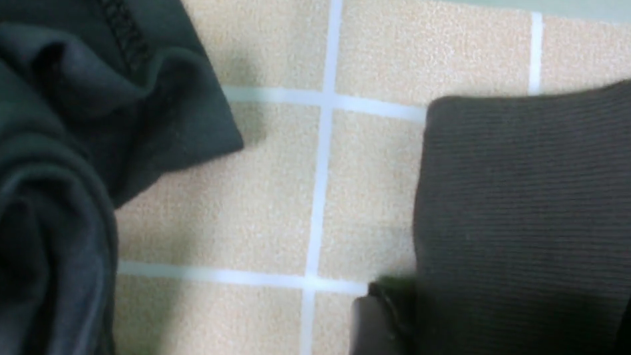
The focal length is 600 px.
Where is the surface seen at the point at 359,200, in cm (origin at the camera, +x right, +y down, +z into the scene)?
(0.9, 0.5, 12.5)

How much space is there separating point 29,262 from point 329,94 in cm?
6.7

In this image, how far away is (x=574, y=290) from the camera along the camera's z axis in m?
0.116

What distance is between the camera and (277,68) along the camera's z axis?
0.414 feet

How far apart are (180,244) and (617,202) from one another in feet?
0.277

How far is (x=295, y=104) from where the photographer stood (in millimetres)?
126

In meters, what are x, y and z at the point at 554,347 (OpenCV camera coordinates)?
(0.045, 0.032, 0.115)

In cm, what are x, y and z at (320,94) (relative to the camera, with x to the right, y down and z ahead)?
(0.1, -1.7, 12.7)

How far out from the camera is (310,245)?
12.2 cm

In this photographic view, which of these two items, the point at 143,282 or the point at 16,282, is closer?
the point at 16,282

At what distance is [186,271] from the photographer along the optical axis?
11.8 centimetres

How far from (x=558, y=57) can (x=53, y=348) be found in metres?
0.116

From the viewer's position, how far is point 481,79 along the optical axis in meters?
0.132

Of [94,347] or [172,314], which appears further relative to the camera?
[172,314]

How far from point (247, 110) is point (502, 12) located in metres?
0.059

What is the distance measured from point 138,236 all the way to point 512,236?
7.3 centimetres

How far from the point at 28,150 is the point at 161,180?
3.9 centimetres

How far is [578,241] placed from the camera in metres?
0.117

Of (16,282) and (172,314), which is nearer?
(16,282)

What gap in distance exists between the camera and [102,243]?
0.313 ft

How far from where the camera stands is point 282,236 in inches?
4.78
